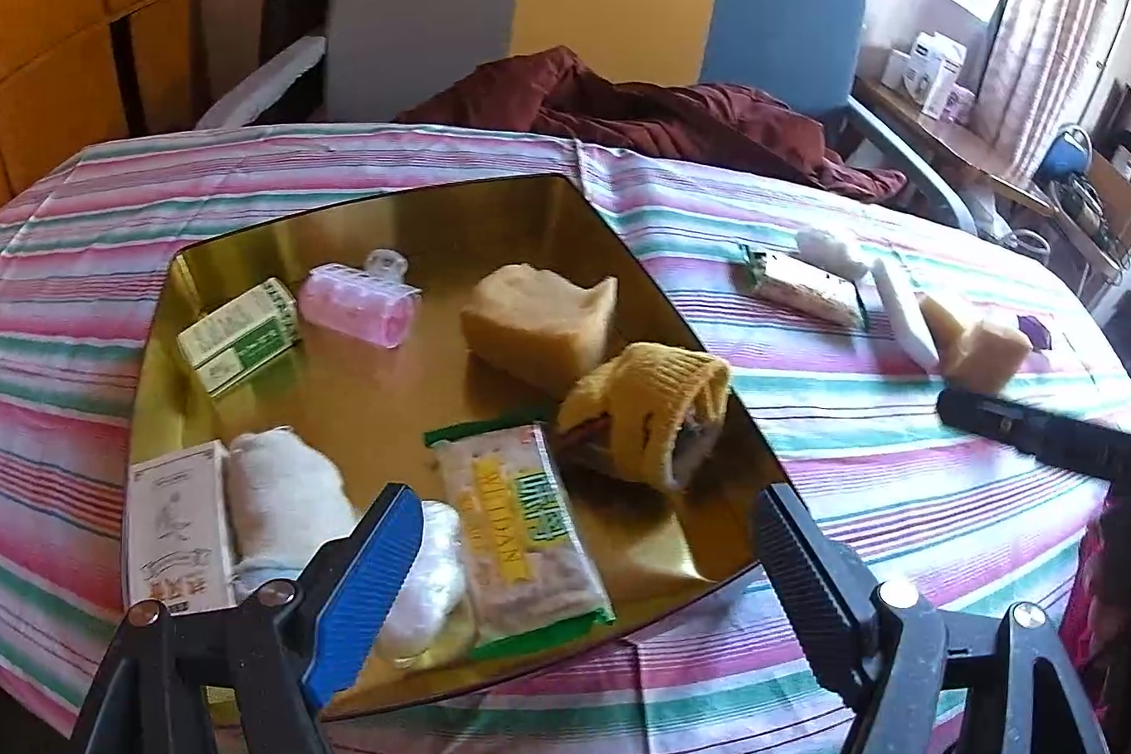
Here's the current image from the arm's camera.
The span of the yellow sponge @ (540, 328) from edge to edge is 7.6 cm.
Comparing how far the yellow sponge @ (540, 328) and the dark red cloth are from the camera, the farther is the dark red cloth.
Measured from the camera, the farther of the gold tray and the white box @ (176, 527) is the gold tray.
